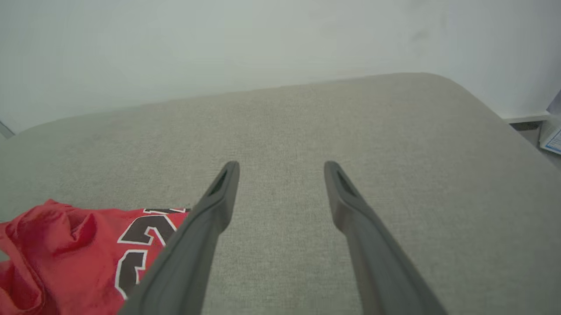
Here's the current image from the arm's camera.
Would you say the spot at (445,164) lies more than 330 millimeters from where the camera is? No
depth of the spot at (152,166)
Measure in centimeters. Maybe 30.9 centimeters.
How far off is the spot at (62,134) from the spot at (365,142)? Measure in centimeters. Close to 60.7 centimeters.
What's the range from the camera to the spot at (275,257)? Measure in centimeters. I'd estimate 20.2 centimeters.
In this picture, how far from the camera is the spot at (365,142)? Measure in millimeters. 289 millimeters from the camera.
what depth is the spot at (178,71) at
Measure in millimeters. 608 millimeters from the camera.
